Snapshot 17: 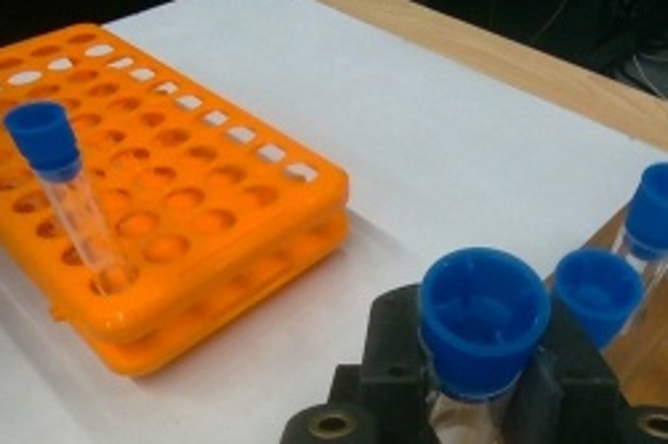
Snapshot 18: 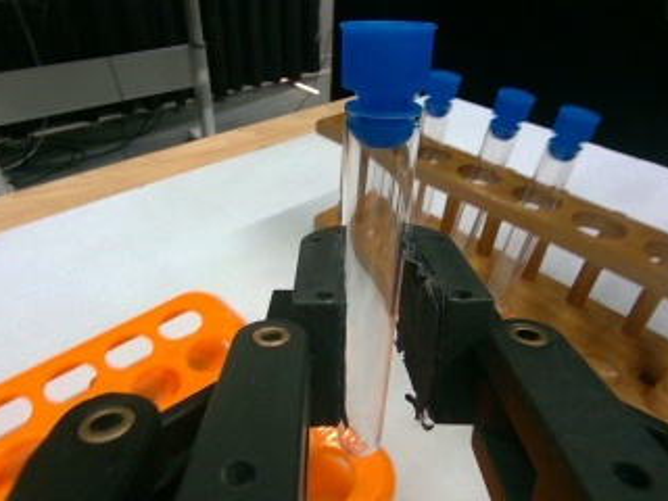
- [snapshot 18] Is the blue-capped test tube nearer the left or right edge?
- right
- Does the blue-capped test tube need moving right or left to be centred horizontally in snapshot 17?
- right
